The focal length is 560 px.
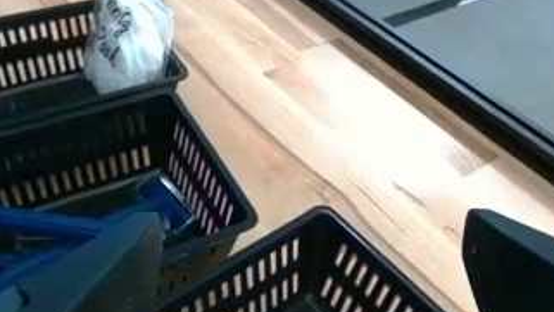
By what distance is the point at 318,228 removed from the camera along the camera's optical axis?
271 mm

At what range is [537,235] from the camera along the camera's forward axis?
0.304ft

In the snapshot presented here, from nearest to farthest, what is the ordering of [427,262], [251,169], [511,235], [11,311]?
1. [11,311]
2. [511,235]
3. [427,262]
4. [251,169]

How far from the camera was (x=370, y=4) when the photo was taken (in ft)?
7.38

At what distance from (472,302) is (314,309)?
0.09 m

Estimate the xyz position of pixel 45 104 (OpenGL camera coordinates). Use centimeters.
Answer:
(-15.9, 3.6, -38.5)

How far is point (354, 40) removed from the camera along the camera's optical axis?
1.581 feet

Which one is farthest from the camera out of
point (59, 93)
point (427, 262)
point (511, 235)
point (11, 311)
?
point (59, 93)

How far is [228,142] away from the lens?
0.38 m

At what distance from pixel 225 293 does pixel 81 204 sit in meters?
0.12

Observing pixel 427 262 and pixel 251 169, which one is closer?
pixel 427 262

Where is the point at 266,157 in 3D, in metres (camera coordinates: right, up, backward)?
(-0.007, -0.001, -0.372)

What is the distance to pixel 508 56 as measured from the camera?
2063mm

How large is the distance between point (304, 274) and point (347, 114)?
0.16m

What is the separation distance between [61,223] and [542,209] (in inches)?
11.32

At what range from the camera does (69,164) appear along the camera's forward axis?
1.054 ft

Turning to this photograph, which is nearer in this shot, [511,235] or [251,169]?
[511,235]

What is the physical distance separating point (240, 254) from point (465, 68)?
6.218ft

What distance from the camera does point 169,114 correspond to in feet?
1.07

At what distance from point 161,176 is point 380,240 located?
134 mm

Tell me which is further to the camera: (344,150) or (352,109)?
(352,109)

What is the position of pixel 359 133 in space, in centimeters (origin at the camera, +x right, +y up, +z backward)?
(5.8, 1.6, -39.6)

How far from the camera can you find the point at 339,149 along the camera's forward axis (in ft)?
1.26
